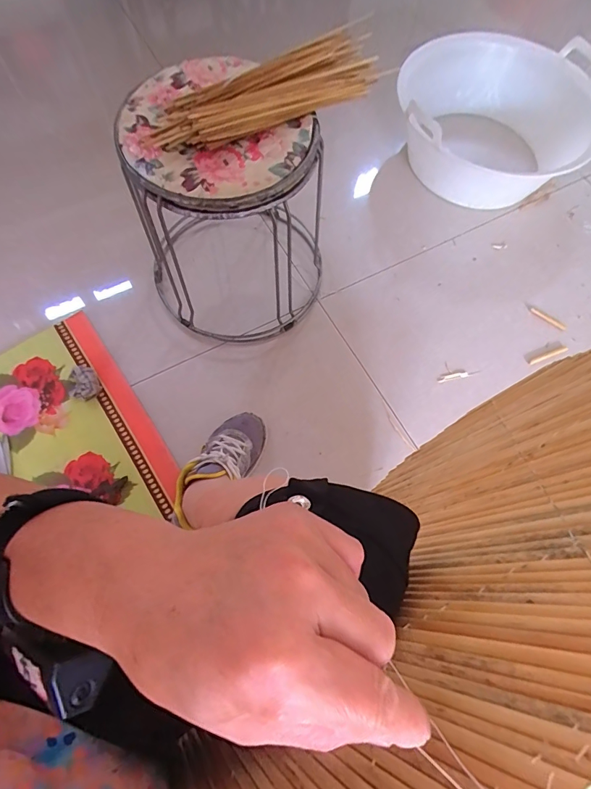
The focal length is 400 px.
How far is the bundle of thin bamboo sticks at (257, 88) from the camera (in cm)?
58.9
